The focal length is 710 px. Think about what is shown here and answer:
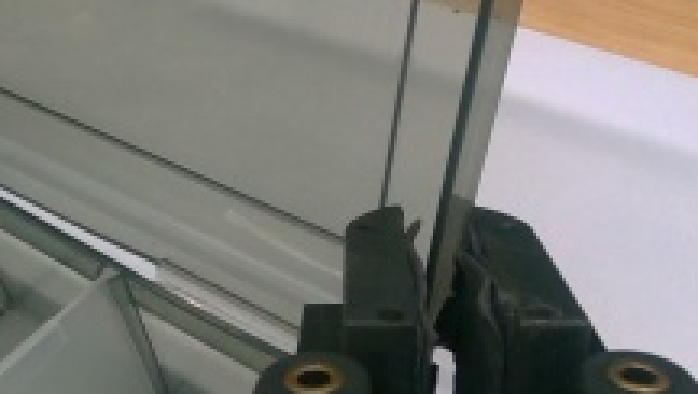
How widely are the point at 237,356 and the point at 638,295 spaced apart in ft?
0.324

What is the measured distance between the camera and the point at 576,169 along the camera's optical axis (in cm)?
19.6

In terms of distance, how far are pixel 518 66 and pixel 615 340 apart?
0.354 ft

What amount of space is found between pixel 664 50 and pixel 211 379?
22.6cm

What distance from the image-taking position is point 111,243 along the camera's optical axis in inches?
4.89

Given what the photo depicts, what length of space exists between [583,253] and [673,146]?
0.053 metres

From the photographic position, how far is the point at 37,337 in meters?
0.107

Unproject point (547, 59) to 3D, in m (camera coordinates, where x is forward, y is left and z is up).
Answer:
(0.234, -0.066, 0.046)

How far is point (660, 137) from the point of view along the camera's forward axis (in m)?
0.204

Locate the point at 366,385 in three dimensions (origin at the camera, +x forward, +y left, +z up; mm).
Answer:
(67, -2, -18)

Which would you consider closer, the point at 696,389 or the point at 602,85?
the point at 696,389

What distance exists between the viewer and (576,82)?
8.86 inches

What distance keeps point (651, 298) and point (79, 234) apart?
0.126 meters

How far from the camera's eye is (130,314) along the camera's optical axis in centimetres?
12.3

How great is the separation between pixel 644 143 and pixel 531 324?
148mm

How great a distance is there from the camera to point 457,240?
0.096 meters

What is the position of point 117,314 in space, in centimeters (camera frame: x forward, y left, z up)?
(12.1, 3.9, -2.0)

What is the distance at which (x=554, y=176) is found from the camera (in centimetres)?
19.4

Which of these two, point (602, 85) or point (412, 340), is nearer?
point (412, 340)

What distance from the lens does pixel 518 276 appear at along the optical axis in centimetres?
8.4
